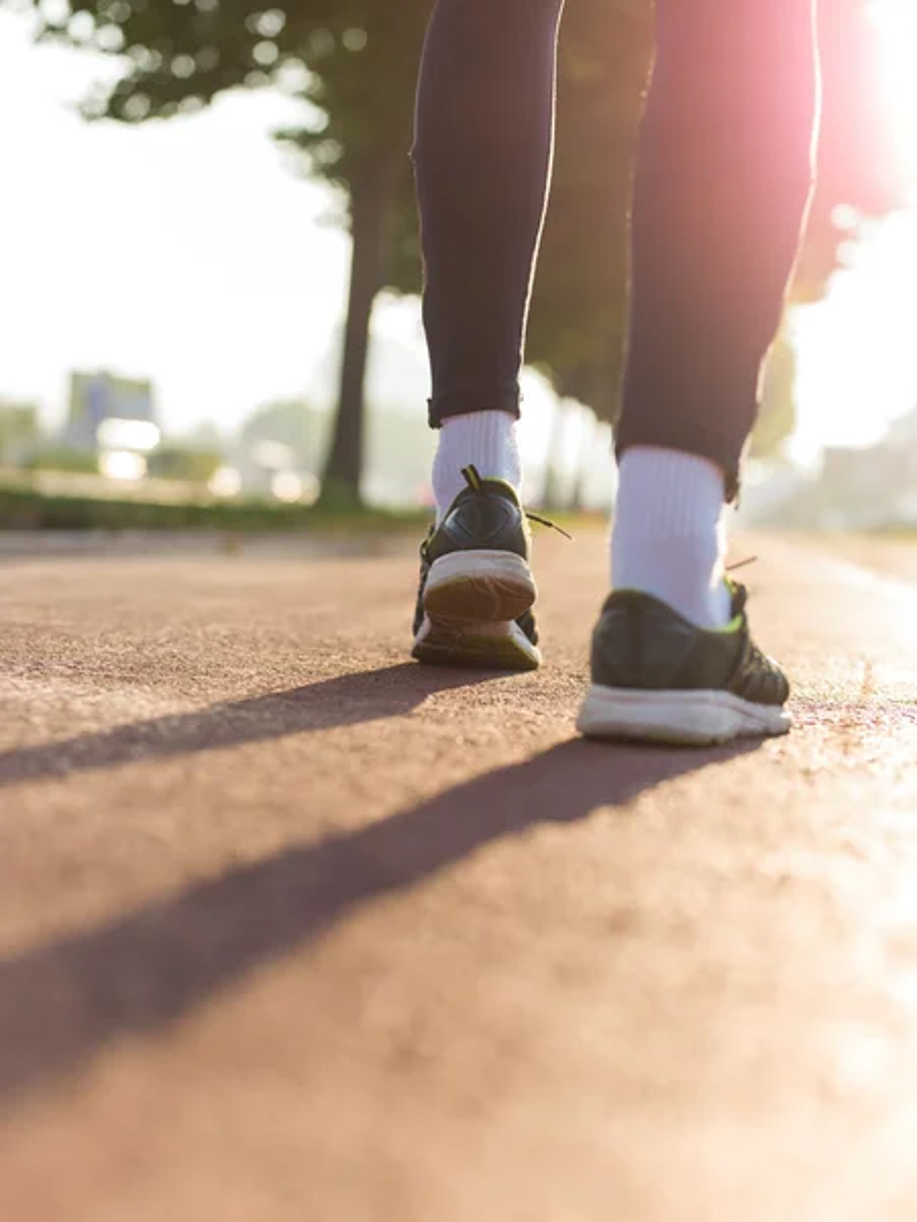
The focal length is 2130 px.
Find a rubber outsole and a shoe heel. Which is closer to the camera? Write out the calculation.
Rubber outsole: at (677, 717), depth ≈ 145.5 cm
Shoe heel: at (479, 587), depth ≈ 168.8 cm
Compare the depths: 145.5 < 168.8
Answer: rubber outsole
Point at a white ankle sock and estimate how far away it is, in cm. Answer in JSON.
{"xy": [671, 532], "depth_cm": 149.6}
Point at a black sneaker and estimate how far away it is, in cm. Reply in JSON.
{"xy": [679, 677], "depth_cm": 146.3}
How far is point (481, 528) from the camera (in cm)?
170.2
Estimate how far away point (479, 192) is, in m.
1.777
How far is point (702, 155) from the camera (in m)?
1.551
